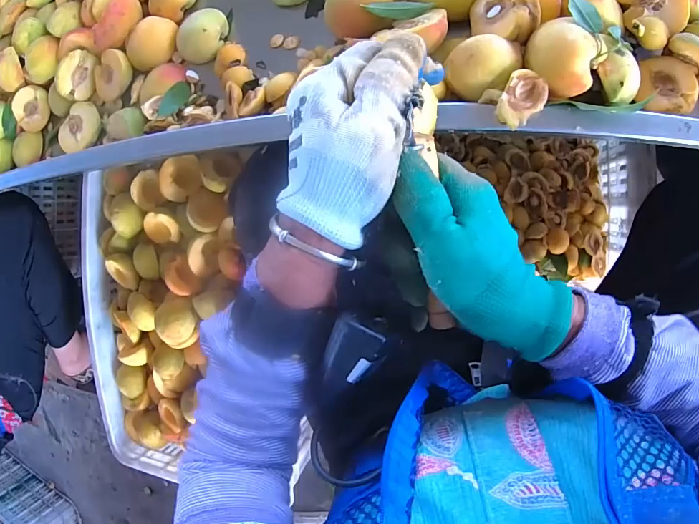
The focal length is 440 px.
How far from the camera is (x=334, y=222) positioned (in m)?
0.222

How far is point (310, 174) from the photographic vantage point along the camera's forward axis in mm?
218

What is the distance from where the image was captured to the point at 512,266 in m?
0.215

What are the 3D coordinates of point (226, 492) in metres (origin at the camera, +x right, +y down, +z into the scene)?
(-0.082, 0.147, 0.248)

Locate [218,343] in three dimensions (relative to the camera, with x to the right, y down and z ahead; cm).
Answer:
(-8.1, 5.0, 26.0)

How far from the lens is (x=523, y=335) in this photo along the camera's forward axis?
0.718 ft

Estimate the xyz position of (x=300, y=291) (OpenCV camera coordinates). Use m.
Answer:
(-0.027, 0.016, 0.244)

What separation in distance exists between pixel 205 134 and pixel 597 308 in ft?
1.095

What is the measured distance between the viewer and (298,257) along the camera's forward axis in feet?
0.771

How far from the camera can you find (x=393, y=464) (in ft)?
0.619

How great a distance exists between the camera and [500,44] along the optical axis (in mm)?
270

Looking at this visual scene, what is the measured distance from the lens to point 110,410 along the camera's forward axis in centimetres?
64.2

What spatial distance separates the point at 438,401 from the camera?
32.0 cm
